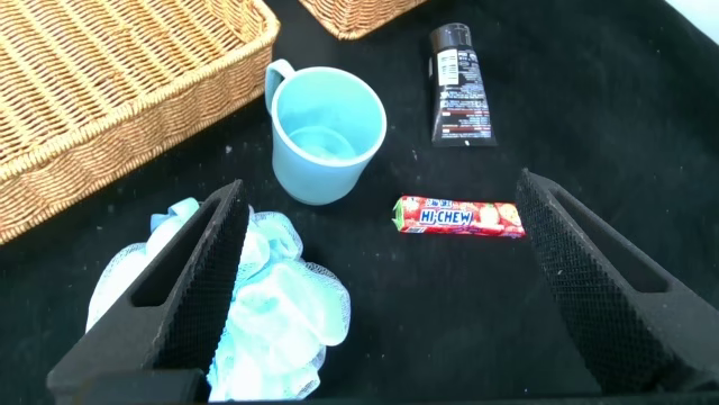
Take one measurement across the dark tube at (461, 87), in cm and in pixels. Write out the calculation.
Actual size ~ 13.2 cm
Opposite edges: (458, 22), (464, 146)
Size in the image = sqrt((464 - 458)**2 + (146 - 22)**2) = 124 px
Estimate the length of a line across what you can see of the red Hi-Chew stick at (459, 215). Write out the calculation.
Actual size ~ 2.9 cm
Opposite edges: (458, 234), (460, 201)
Size in the image = sqrt((460 - 458)**2 + (234 - 201)**2) = 33 px
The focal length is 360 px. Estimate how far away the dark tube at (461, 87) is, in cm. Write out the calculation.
Depth = focal length * actual size / size in the image = 360 * 13.2 / 124 = 38.3 cm
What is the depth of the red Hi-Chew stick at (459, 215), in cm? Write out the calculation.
Depth = focal length * actual size / size in the image = 360 * 2.9 / 33 = 31.6 cm
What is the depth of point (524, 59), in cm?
45.2
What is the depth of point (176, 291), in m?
0.07
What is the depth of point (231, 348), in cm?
18.4
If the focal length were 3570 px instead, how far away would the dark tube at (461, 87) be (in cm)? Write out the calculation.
Depth = focal length * actual size / size in the image = 3570 * 13.2 / 124 = 380.0 cm
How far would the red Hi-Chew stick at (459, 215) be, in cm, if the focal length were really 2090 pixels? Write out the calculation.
Depth = focal length * actual size / size in the image = 2090 * 2.9 / 33 = 183.7 cm
